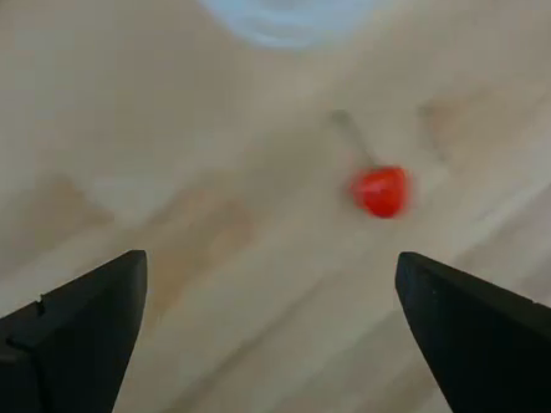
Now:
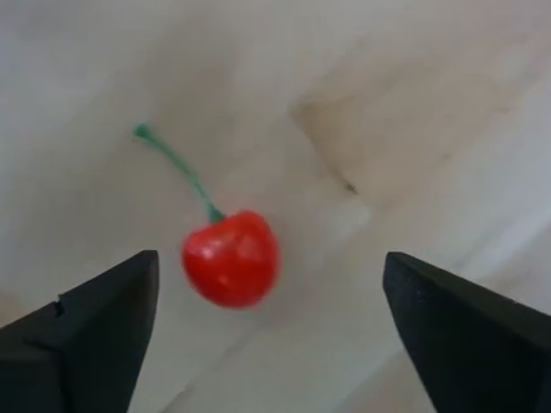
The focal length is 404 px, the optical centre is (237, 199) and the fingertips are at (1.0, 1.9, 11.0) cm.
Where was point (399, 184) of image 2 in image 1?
[468, 157]
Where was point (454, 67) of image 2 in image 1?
[511, 91]
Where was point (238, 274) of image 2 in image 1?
[386, 200]
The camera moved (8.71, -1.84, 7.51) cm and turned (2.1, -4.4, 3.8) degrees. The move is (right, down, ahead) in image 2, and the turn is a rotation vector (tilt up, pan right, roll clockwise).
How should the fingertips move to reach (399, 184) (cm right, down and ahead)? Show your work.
Same point in image 1: (468, 157)
Lens distortion: small
With the camera's turn undone = (468, 157) rotated by (-2.1, 4.4, -3.8) degrees = (507, 153)
Parallax in x = 507 - 399 = 108 px
Pixels from centre = 507 - 237 = 270 px
Depth = (focal length * move right - pixels from centre * move ahead) / parallax = (404 * 8.71 - 270 * 7.51) / 108 = (3518.84 - 2027.7) / 108 = 1491.14 / 108 = 13.8 cm
Right of the camera = (x - centre x) * depth / focal length = (399 - 237) * 13.8 / 404 = 5.5 cm
Down from the camera = (y - centre y) * depth / focal length = (184 - 199) * 13.8 / 404 = -0.5 cm
Offset = (right, down, depth) - fingertips = (5.5, -0.5, 13.8) - (1.0, 1.9, 11.0) = (4.5, -2.4, 2.8) cm
Would the fingertips close on that exact spot? no
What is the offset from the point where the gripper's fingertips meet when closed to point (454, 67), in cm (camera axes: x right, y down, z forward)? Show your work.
Same point in image 1: (511, 91)
Lens distortion: small
With the camera's turn undone = (511, 91) rotated by (-2.1, 4.4, -3.8) degrees = (548, 81)
Parallax in x = 548 - 454 = 94 px
Pixels from centre = 548 - 237 = 311 px
Depth = (focal length * move right - pixels from centre * move ahead) / parallax = (404 * 8.71 - 311 * 7.51) / 94 = (3518.84 - 2335.61) / 94 = 1183.23 / 94 = 12.6 cm
Right of the camera = (x - centre x) * depth / focal length = (454 - 237) * 12.6 / 404 = 6.8 cm
Down from the camera = (y - centre y) * depth / focal length = (67 - 199) * 12.6 / 404 = -4.1 cm
Offset = (right, down, depth) - fingertips = (6.8, -4.1, 12.6) - (1.0, 1.9, 11.0) = (5.8, -6.0, 1.6) cm
Would the fingertips close on that exact spot? no
